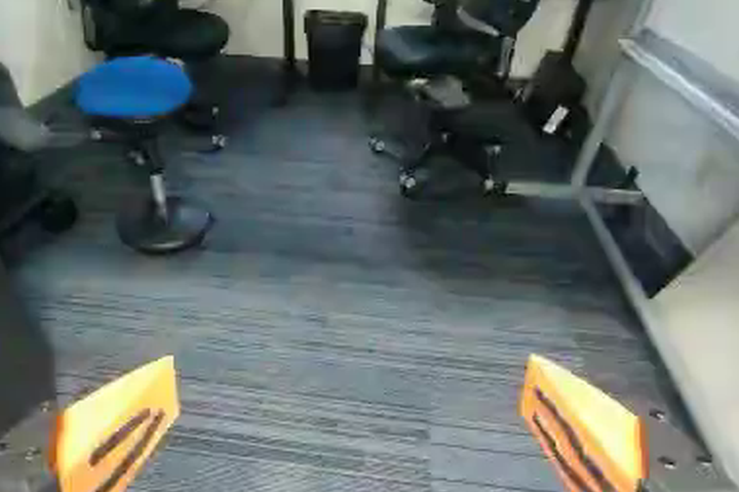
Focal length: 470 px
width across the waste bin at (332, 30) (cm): 30.9
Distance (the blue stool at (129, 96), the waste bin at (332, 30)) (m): 1.789
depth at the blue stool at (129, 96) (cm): 131.0
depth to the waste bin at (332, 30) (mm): 2747
